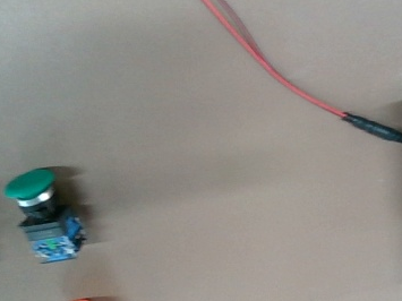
Question: From where this photo was taken, how far away is the point at (248, 299)?
Answer: 43.2 cm

Question: What's the camera's distance to the point at (84, 94)?
Answer: 36.8 cm

Question: Tell me the distance from the viewpoint to the point at (119, 73).
Answer: 35.7 cm

Question: Any idea how far the point at (373, 151) is from the point at (84, 94)?
Answer: 24.1 cm

Question: How far is the point at (25, 190) from where the picture was taken?
Answer: 37.6 cm

Question: How far is the point at (373, 151) from me, looking through this camera?
Answer: 35.6 cm

